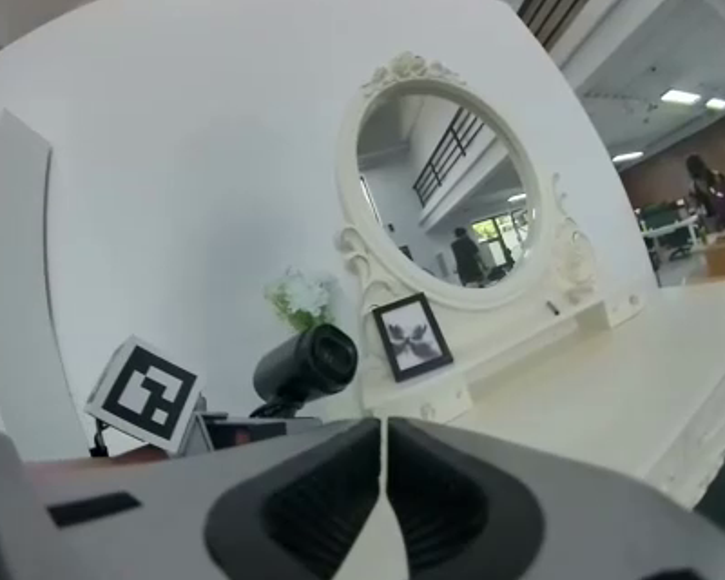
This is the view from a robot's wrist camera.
So how far away from us is the spot at (223, 426) in this picture (cm)?
Somewhere near 20.0 centimetres.
depth of the spot at (392, 191)
(Unit: cm)
Depth: 66.3 centimetres.
At what distance from the camera does the spot at (483, 75) appear (cm)?
About 68.2 centimetres from the camera.
How far does the camera sit from the spot at (441, 301) (cm)?
It's 56.8 centimetres away.
